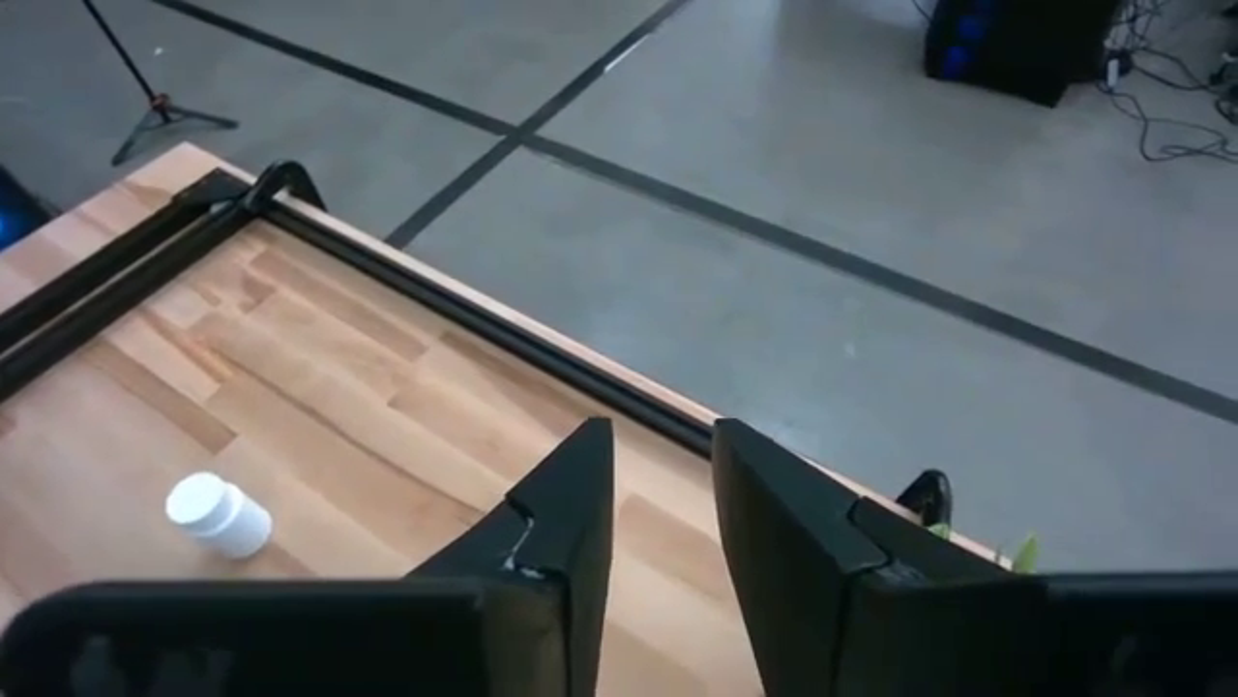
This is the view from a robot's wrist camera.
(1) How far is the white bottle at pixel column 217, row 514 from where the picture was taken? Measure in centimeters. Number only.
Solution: 41.6
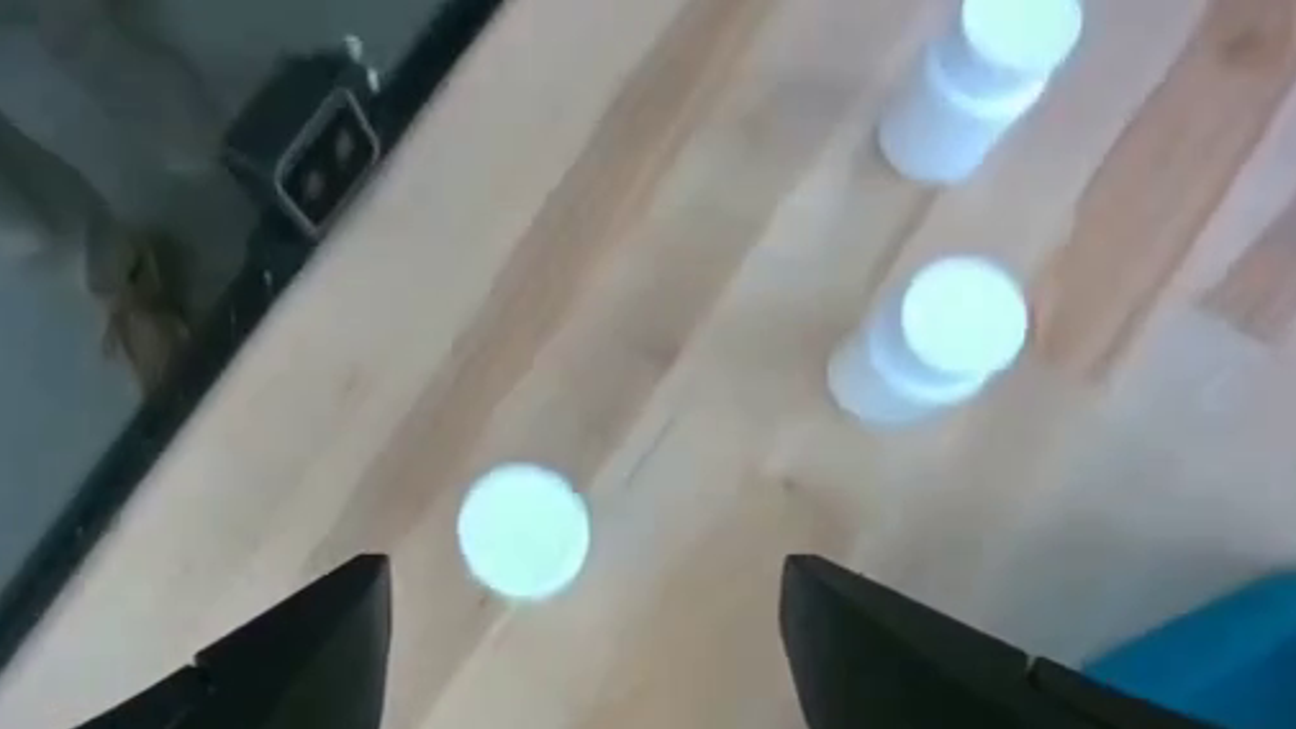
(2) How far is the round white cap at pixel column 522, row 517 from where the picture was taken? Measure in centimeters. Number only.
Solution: 23.6
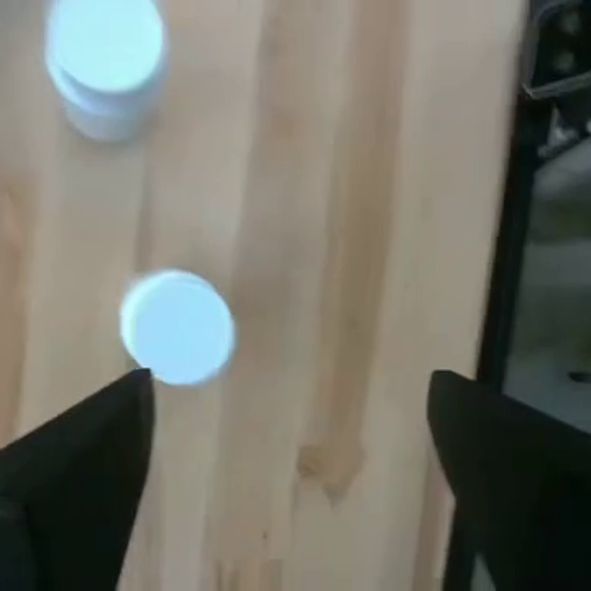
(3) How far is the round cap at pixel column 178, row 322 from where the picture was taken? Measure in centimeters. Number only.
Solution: 19.4
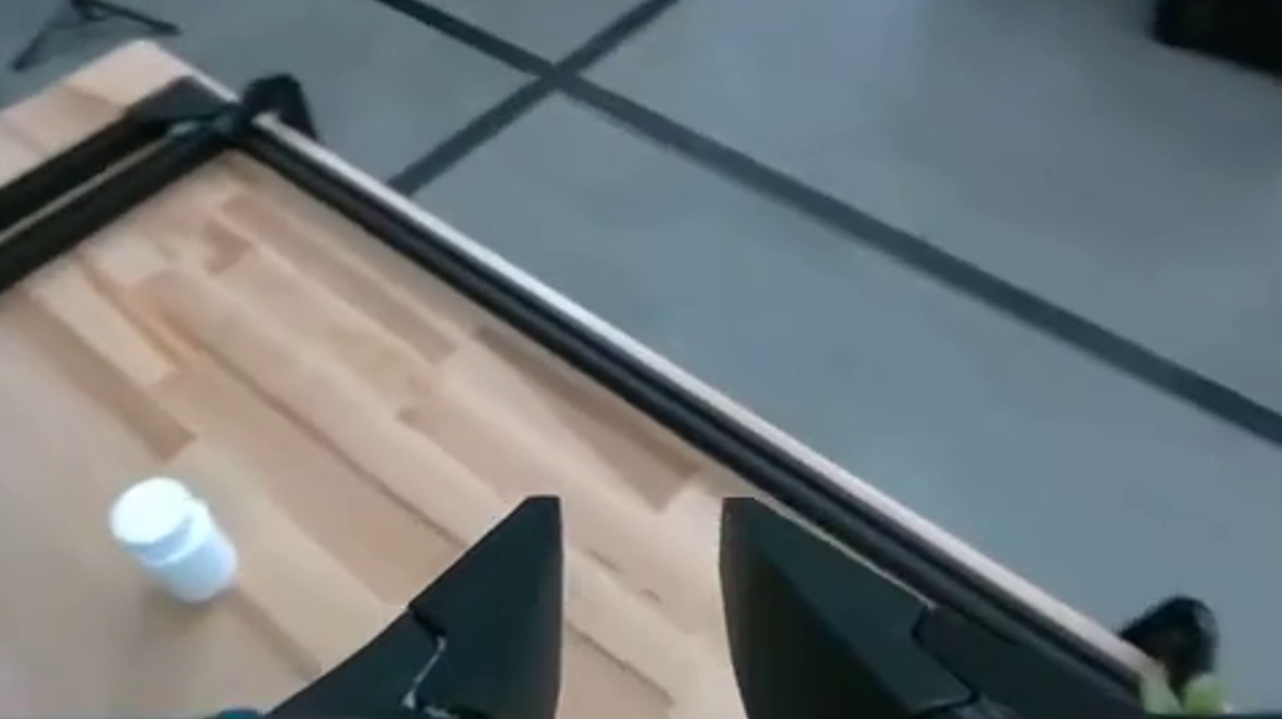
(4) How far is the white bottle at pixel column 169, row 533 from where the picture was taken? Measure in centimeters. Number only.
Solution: 42.2
